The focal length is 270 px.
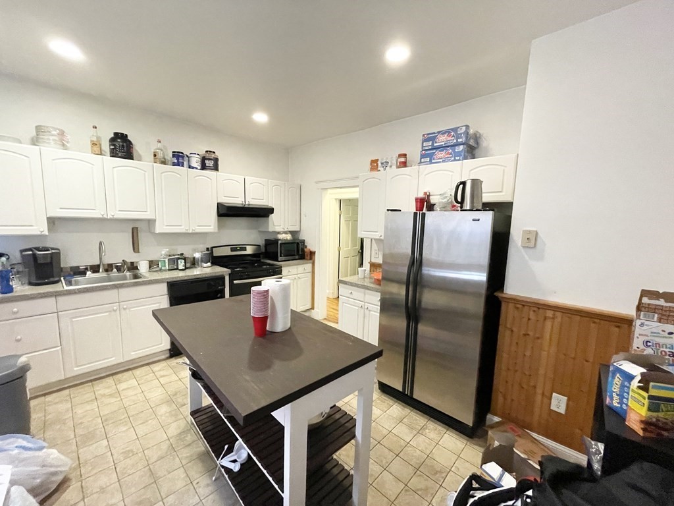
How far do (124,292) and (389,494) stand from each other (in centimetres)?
274

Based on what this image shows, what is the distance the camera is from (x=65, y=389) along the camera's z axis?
2406 mm

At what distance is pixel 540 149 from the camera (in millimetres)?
1773

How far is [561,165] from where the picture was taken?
171cm

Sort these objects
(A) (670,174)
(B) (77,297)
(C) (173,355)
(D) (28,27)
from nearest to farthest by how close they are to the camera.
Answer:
1. (A) (670,174)
2. (D) (28,27)
3. (B) (77,297)
4. (C) (173,355)

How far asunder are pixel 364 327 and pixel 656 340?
2.00 meters

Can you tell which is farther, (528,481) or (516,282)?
(516,282)

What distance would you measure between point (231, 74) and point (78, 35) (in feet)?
3.04

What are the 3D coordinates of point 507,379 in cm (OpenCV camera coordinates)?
(124, 92, 197)

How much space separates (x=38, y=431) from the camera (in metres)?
1.92

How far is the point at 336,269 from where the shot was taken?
5.25 meters

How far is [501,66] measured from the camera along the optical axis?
1.99 metres

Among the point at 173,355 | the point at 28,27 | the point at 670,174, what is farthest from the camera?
the point at 173,355

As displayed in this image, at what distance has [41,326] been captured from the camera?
2211 millimetres

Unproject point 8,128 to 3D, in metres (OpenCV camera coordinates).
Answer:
(-2.87, -1.09, 2.36)

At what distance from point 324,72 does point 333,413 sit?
2.39 m

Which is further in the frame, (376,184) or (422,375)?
(376,184)

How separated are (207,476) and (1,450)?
1.05 metres

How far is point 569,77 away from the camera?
1655mm

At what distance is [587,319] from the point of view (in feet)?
5.39

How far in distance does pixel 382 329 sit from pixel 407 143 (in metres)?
2.04

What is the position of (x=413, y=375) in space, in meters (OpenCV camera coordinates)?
(0.64, 1.02, 2.24)
